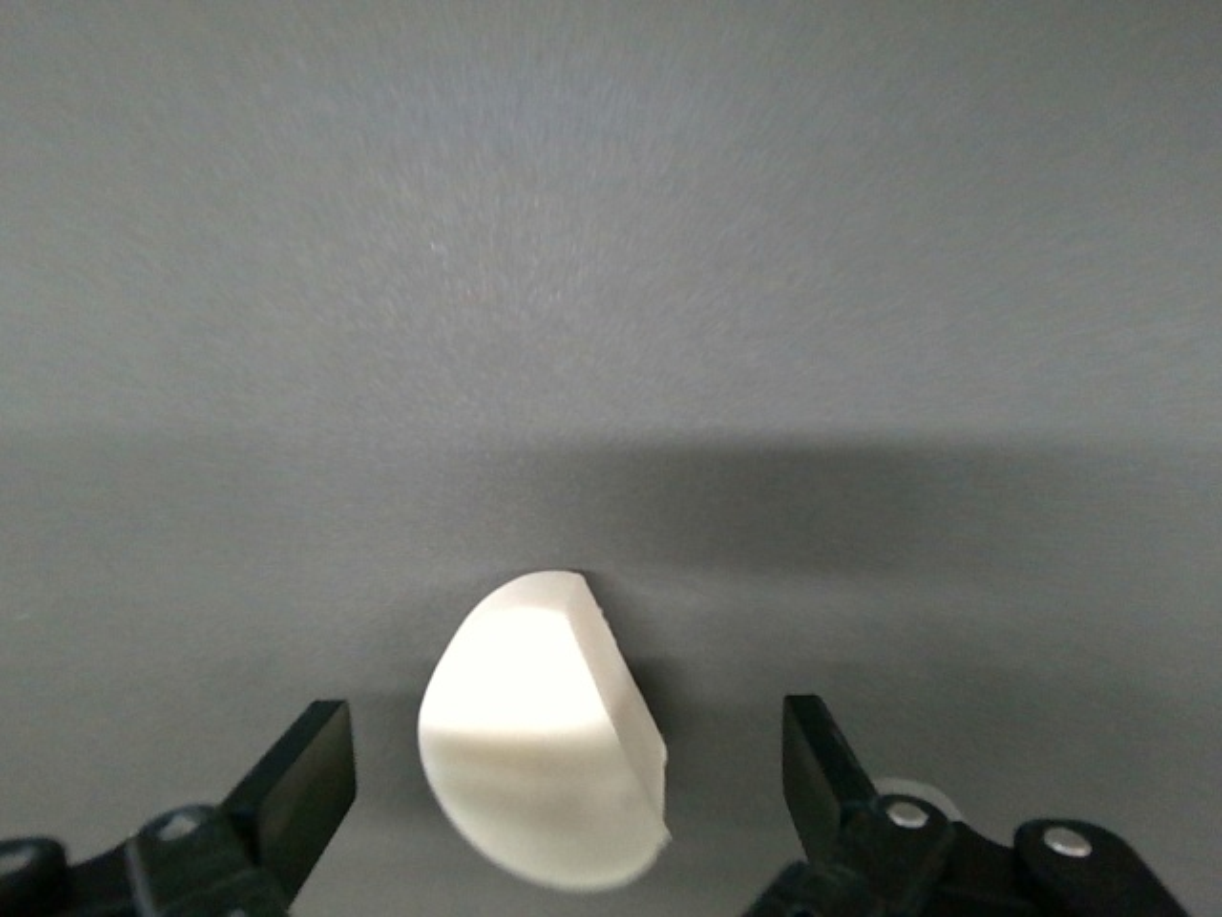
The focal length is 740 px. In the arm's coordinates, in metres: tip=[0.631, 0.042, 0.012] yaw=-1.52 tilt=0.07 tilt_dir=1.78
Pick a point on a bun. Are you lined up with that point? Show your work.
Bun: pixel (541, 755)
Where the gripper would land: (570, 746)
Error right in the picture ≈ -0.003 m
Error up in the picture ≈ 0.008 m
Picture right, in the arm's axes = (cos(yaw), sin(yaw)) = (cos(-1.52), sin(-1.52)) = (0.051, -0.999)
Picture up, in the arm's axes = (-sin(yaw), cos(yaw)) = (0.999, 0.051)
Move = error right * picture right + error up * picture up = -0.003 * (0.051, -0.999) + 0.008 * (0.999, 0.051) = (0.008, 0.003) m
Goal = tip + move = (0.631, 0.042) + (0.008, 0.003) = (0.639, 0.045) m
Distance to move = sqrt(0.008^2 + 0.003^2) = 0.009 m
Lined up (within 0.02 m)? 0.009 < 0.02, so yes
